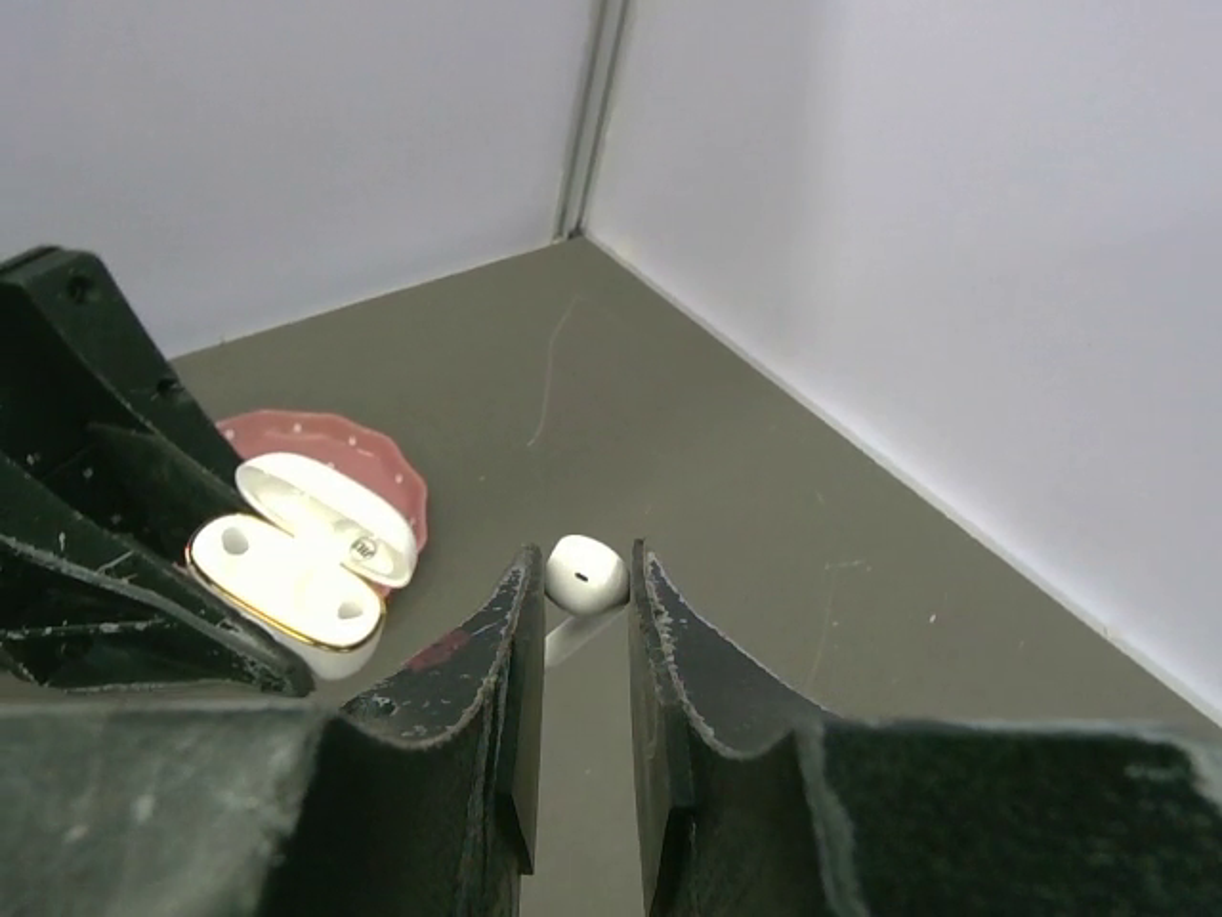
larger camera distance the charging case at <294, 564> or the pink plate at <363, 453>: pink plate
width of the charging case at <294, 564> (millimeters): 48
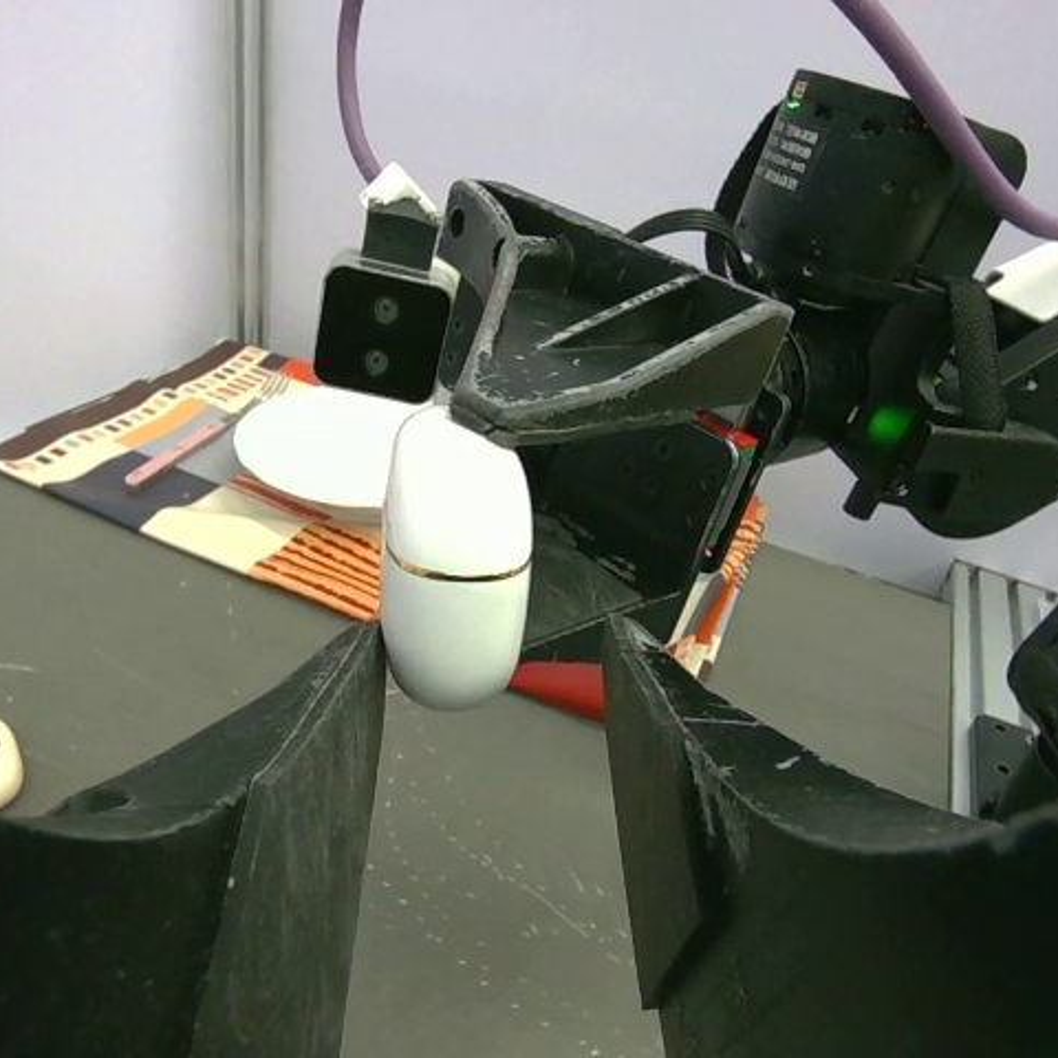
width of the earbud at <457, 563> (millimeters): 22
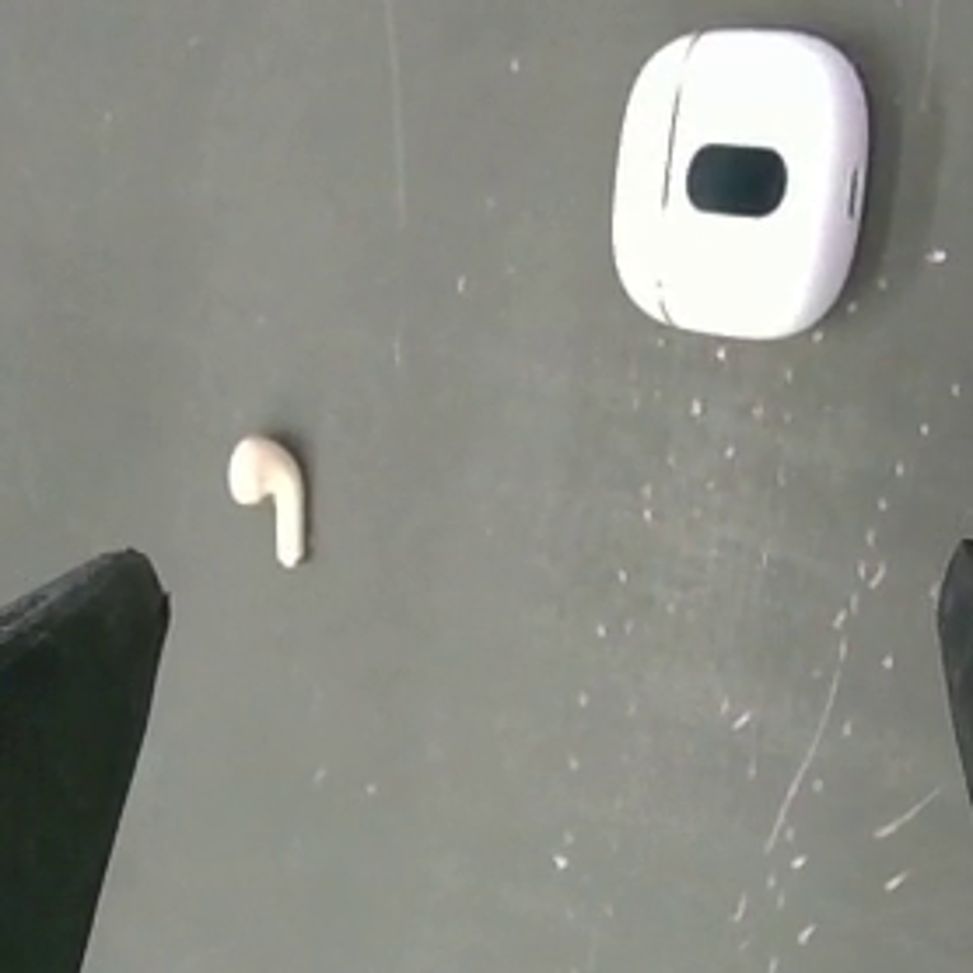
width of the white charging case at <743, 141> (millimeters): 43
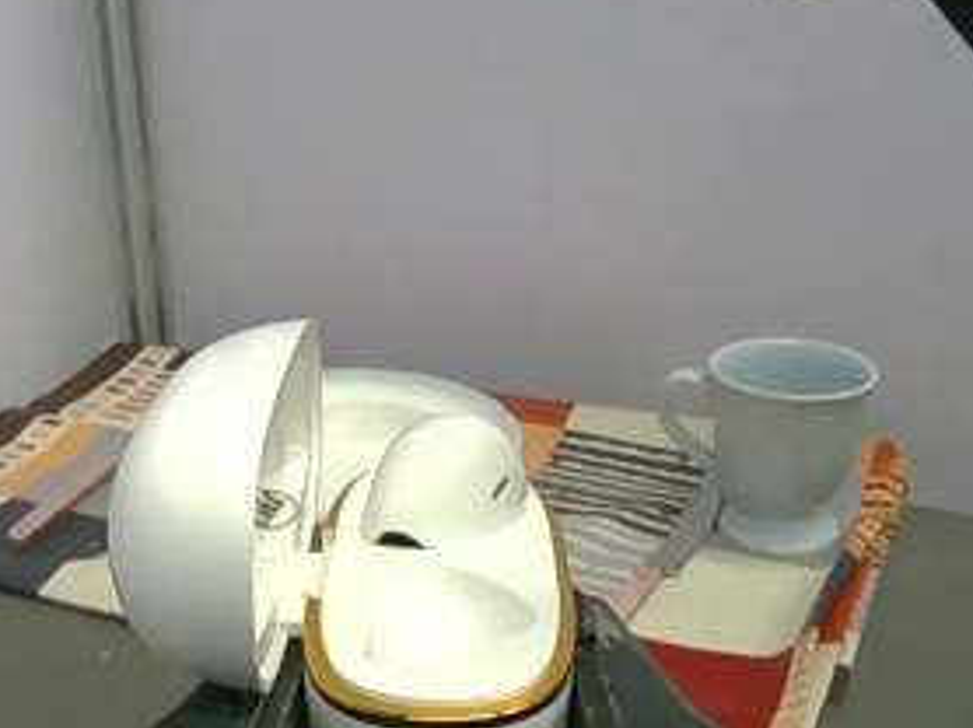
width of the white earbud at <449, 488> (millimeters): 15
